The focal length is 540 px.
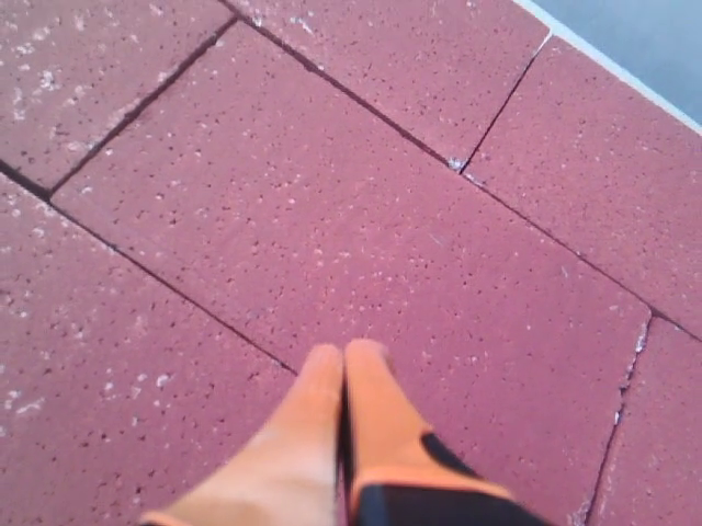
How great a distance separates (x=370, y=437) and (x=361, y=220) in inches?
6.25

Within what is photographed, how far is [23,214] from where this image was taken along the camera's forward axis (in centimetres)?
19.9

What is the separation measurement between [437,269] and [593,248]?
0.083 metres

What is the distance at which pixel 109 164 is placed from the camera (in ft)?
0.706

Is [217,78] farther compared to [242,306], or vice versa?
[217,78]

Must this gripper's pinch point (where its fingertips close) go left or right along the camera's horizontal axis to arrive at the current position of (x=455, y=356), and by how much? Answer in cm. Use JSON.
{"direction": "right", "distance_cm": 4.4}

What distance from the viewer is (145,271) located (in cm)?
20.4

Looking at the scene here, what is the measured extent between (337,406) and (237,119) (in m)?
0.174

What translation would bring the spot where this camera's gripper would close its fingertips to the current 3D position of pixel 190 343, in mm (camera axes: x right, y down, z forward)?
(-57, 6, 77)

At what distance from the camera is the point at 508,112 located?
277 mm

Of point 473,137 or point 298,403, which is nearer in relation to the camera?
point 298,403

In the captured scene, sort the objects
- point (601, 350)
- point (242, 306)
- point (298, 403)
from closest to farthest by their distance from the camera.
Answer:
point (298, 403) < point (242, 306) < point (601, 350)

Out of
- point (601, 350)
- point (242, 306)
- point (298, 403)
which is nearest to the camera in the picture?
point (298, 403)

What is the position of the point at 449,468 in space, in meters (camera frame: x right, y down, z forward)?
(0.013, 0.030, 0.072)

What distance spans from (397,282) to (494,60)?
139mm

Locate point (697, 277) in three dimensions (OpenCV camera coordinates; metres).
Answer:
(0.171, 0.018, 0.269)

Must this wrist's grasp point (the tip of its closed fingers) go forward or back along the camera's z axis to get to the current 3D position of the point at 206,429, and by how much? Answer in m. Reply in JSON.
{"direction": "forward", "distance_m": 0.068}

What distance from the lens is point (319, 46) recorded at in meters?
0.261

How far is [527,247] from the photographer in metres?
0.250

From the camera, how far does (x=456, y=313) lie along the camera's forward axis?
0.229 metres

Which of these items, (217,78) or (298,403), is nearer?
(298,403)

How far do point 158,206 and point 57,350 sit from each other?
0.206 ft

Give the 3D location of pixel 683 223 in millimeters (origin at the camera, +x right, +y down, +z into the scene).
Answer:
(172, -9, 280)

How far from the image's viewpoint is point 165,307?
0.656 ft

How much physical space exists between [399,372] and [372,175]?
0.087m

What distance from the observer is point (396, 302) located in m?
0.224

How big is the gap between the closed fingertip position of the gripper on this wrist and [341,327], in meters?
0.094
